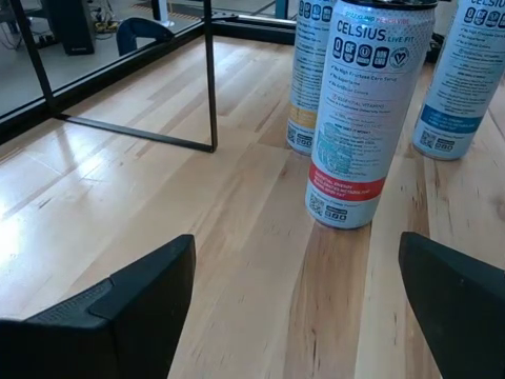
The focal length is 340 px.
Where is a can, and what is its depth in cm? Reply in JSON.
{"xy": [381, 30], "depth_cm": 17.2}
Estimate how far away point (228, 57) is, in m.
0.570
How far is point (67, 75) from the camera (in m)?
2.676
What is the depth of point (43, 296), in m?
0.210
